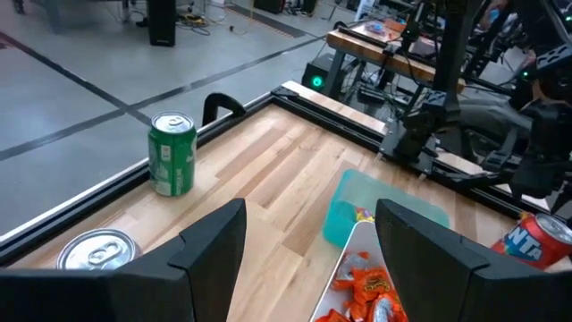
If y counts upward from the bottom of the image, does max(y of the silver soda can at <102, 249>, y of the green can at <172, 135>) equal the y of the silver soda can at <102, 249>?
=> no
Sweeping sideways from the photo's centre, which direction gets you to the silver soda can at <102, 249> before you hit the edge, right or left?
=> left
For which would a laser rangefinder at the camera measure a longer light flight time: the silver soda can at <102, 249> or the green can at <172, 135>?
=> the green can
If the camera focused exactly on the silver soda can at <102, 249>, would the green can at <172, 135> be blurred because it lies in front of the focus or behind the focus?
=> behind the focus
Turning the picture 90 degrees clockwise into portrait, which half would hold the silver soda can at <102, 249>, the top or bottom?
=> top
